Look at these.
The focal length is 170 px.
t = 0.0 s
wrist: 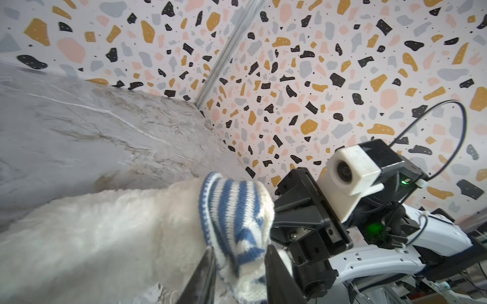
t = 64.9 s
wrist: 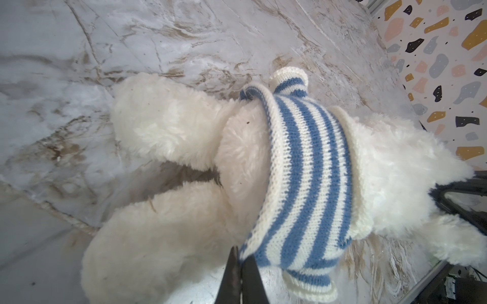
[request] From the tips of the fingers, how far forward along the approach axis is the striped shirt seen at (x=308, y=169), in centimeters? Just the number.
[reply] 2.6
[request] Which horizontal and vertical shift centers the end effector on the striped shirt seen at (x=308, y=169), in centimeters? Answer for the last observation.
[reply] right: 4.1, up: 3.8
